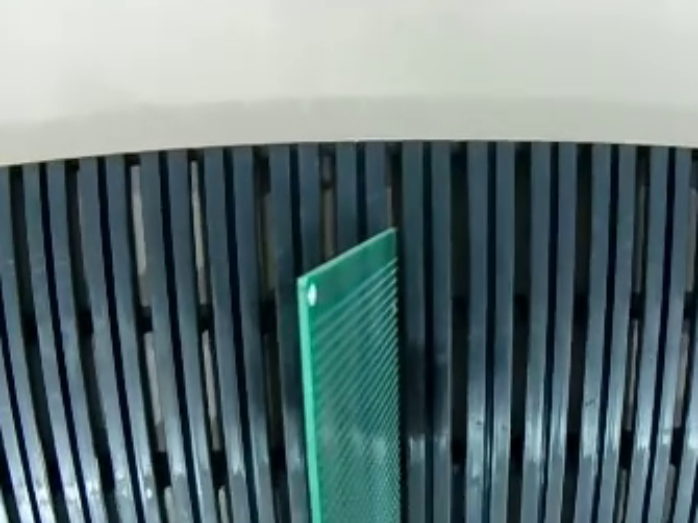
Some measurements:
Q: distance from the point at [655, 9] to the point at [86, 405]? I need it in centimetres.
A: 19.1
Q: How much is the distance from the point at [7, 478] to the point at [626, 484]? I need it in centimetres.
A: 17.8
Q: Work out how far the point at [515, 367] is from the camera's viewpoint. I need it in centimetres.
A: 19.1
Q: Check: the point at [86, 405] nearer than 8.7 centimeters to camera?
A: no
Q: Calculate the distance from the point at [515, 367] to the point at [503, 305]. I need it in centimetres.
A: 1.8
Q: Along the viewing direction, how far away is the point at [7, 478]? I need it in centimetres.
A: 19.3
Q: How far away does the point at [655, 9] sit from the point where this was shot? I need it in centimetres.
A: 19.4
Q: How far into the scene is the point at [626, 484], counting from the camera? I need it in centimetres.
A: 19.5
